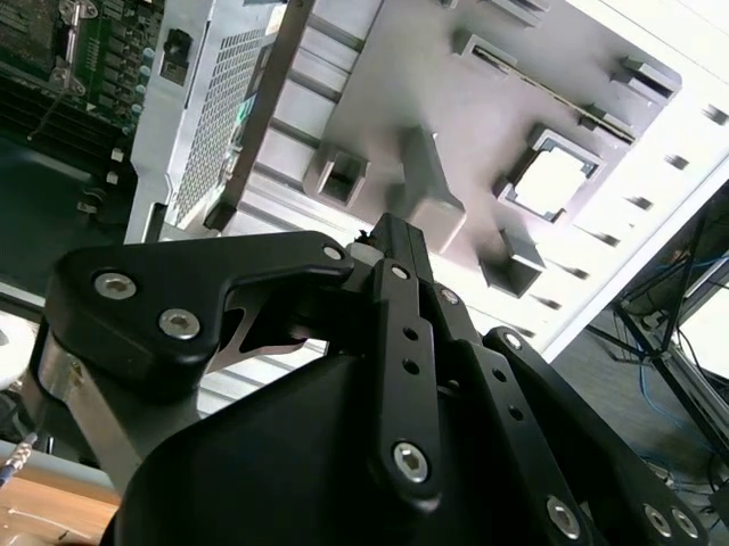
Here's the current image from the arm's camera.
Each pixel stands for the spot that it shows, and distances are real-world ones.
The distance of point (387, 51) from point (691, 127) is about 24.1 centimeters.
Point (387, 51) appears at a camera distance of 31.9 centimeters.
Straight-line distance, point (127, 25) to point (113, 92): 4.7 centimeters.
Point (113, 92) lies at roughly 32.2 centimeters from the camera.
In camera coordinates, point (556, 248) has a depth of 40.3 centimeters.
